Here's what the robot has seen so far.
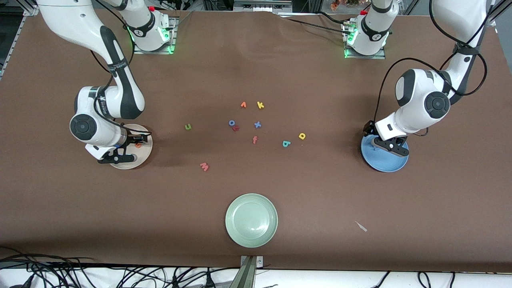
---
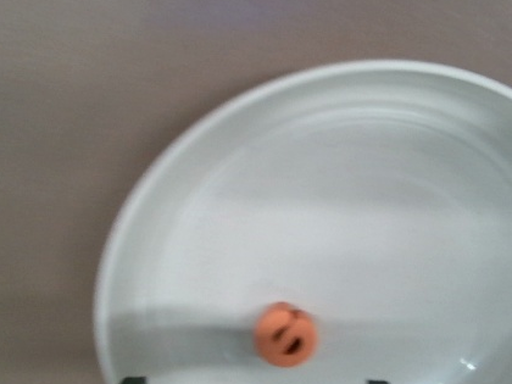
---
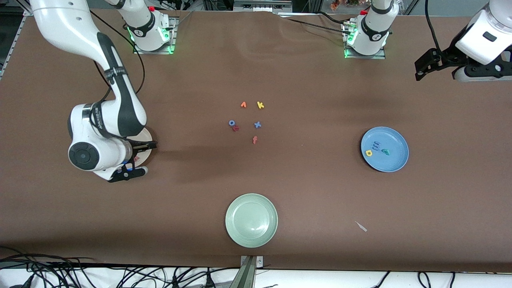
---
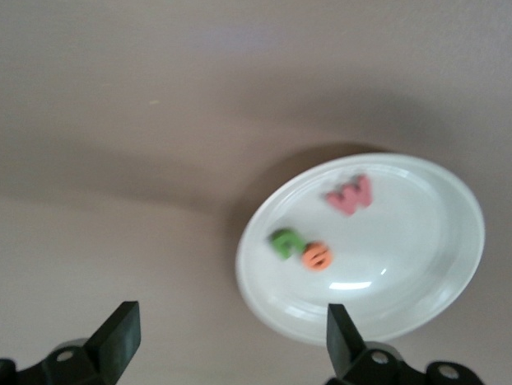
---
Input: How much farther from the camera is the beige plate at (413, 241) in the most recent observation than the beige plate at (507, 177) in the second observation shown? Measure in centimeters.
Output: 10.6 centimetres
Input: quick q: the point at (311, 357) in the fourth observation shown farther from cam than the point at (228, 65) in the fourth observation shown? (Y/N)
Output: Y
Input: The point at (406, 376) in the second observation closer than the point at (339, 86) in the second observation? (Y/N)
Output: N
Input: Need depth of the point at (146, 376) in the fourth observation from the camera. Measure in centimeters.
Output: 37.4 centimetres
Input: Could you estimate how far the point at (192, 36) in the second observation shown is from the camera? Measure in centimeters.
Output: 16.8 centimetres
